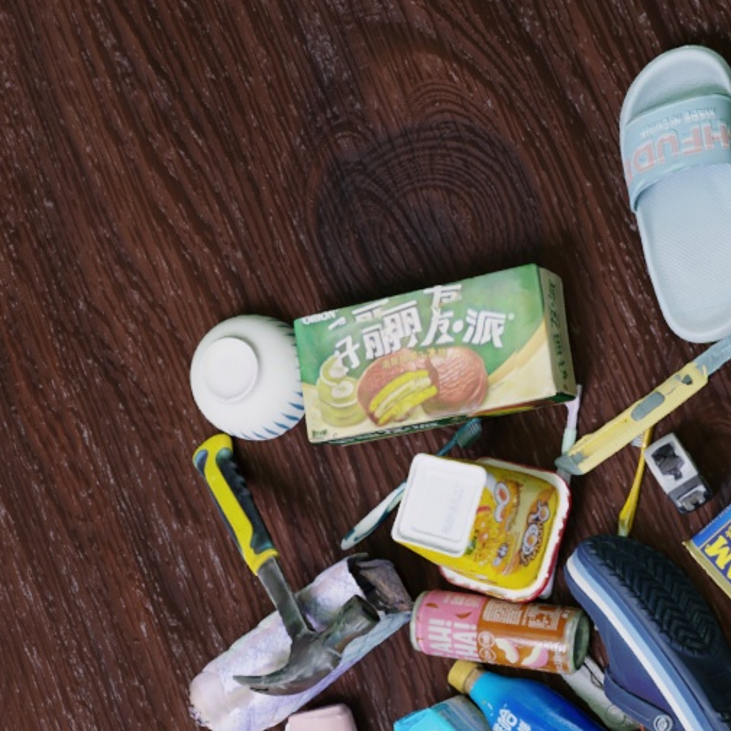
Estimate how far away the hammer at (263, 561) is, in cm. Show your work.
Edges: (192, 459), (348, 648)
Real size parallel to the image plane ≈ 21.0 cm
Apparent size = √((348 - 192)² + (648 - 459)²) = 245 px
Focal length ≈ 1330 px
Depth = focal length · real size / apparent size = 1330 · 21.0 / 245 = 114.0 cm
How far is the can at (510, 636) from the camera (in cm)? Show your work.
Edges: (410, 619), (588, 645)
Real size parallel to the image plane ≈ 15.6 cm
Apparent size = √((588 - 410)² + (645 - 619)²) = 180 px
Depth = focal length · real size / apparent size = 1330 · 15.6 / 180 = 115.3 cm
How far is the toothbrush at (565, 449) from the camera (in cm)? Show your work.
Edges: (579, 386), (545, 600)
Real size parallel to the image plane ≈ 18.9 cm
Apparent size = √((579 - 545)² + (600 - 386)²) = 217 px
Depth = focal length · real size / apparent size = 1330 · 18.9 / 217 = 115.8 cm
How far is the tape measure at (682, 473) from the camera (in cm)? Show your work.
Edges: (654, 441), (699, 506)
Real size parallel to the image plane ≈ 6.6 cm
Apparent size = √((699 - 654)² + (506 - 441)²) = 79 px
Depth = focal length · real size / apparent size = 1330 · 6.6 / 79 = 111.1 cm
